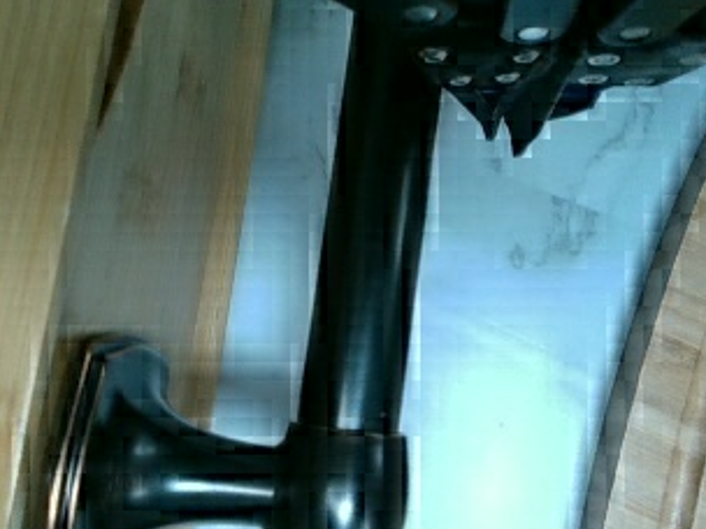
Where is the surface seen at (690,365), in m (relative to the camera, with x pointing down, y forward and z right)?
(0.031, 0.221, 0.105)

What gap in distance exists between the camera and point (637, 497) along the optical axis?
0.217 m

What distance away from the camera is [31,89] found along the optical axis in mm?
111

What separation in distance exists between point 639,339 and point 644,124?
0.239 feet

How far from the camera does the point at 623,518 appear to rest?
0.217m

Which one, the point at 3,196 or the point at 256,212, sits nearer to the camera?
the point at 3,196

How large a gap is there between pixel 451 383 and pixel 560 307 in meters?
0.044

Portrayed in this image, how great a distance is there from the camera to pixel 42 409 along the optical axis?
0.111m

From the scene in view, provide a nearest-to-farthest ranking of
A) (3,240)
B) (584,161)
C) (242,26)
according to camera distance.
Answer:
(3,240) < (242,26) < (584,161)

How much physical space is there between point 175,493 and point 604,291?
16.1 centimetres

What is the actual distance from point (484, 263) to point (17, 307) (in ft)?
0.525

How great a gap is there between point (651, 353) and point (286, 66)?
15.3 centimetres

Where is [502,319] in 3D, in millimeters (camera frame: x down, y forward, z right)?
(18, 234, 49)

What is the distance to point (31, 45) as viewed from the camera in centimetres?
11.2

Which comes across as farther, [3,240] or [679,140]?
[679,140]

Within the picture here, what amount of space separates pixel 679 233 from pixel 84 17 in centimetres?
18.9

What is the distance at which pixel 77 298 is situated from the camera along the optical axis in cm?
12.1

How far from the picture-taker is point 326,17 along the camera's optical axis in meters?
0.249

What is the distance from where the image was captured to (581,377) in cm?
23.1

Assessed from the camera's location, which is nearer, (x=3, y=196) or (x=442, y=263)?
(x=3, y=196)

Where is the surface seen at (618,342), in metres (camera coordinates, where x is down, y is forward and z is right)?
(0.025, 0.231, 0.086)

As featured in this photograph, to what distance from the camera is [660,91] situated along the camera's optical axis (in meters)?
0.241

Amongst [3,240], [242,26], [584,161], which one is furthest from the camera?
[584,161]
